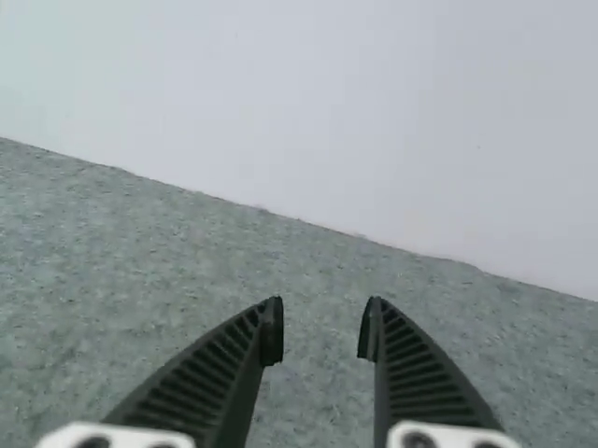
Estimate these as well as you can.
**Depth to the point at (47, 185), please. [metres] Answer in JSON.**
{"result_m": 0.448}

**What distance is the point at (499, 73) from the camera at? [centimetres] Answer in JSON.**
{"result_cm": 38.2}

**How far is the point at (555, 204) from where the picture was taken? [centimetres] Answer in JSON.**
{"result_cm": 43.2}

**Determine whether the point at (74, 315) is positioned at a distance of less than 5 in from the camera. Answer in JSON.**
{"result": false}

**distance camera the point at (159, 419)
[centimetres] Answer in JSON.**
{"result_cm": 7.8}

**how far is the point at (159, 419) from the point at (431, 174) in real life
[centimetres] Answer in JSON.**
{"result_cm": 40.7}

